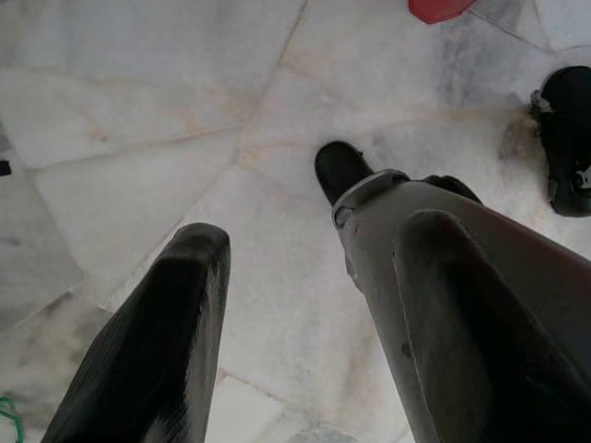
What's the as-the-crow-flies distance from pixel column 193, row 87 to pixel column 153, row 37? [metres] Close to 0.086 metres.
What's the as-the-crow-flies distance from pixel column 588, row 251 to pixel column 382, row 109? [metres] Close to 0.361 metres.
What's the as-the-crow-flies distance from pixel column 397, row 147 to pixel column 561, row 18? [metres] Close to 0.262 metres.
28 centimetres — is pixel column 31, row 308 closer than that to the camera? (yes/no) No
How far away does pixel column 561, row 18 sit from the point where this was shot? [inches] Roughly 22.1 inches.
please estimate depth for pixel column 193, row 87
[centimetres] Depth: 59.1 centimetres.
